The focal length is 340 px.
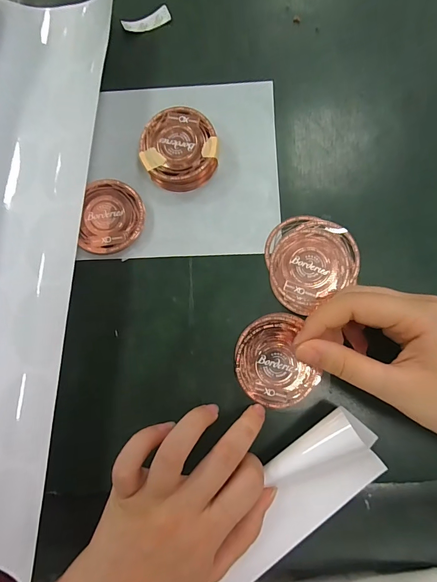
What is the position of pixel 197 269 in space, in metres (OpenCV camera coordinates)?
(-0.016, -0.017, 0.271)

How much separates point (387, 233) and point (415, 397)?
0.142 metres

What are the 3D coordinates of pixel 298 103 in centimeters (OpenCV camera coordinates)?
(6.9, -16.2, 29.6)

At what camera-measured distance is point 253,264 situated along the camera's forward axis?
272mm

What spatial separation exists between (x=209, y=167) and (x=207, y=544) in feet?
0.832

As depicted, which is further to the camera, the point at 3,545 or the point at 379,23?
the point at 379,23

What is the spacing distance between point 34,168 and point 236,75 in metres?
0.193

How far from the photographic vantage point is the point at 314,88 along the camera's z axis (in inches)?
11.78

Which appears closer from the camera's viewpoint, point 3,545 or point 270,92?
point 3,545

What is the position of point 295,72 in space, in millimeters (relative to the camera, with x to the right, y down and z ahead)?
(68, -193, 303)

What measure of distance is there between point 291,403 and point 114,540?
14.2cm

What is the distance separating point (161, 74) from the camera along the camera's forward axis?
30.6 centimetres

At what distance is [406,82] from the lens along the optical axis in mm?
294

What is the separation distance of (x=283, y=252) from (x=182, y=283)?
0.276ft

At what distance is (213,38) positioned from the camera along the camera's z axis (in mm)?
313

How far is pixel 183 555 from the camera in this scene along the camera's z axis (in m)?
0.193

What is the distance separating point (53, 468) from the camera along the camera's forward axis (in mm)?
249

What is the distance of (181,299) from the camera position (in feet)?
0.881

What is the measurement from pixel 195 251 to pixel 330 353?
0.424 ft

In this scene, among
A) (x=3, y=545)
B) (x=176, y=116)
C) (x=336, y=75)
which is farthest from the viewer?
(x=336, y=75)

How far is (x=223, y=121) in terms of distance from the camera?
11.45 inches

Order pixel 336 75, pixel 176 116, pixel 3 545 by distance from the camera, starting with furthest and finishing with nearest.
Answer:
pixel 336 75
pixel 176 116
pixel 3 545

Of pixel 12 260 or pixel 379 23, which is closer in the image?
pixel 12 260
